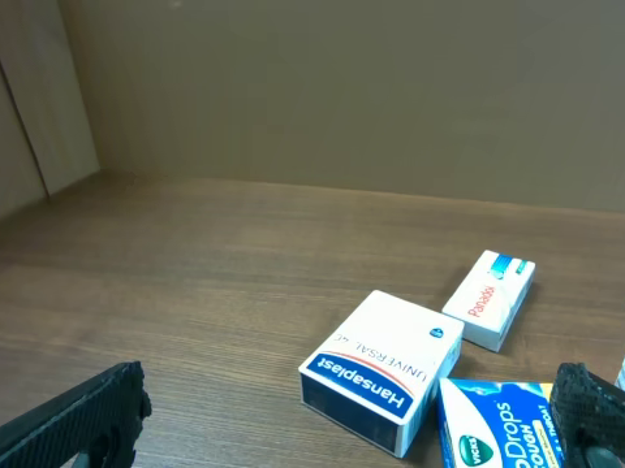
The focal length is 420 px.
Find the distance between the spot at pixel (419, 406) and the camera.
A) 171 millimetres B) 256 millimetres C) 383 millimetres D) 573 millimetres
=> B
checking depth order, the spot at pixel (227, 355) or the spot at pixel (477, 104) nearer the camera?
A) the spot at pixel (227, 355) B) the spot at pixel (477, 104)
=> A
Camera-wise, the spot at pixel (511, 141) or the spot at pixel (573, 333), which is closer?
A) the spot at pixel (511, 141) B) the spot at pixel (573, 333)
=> B
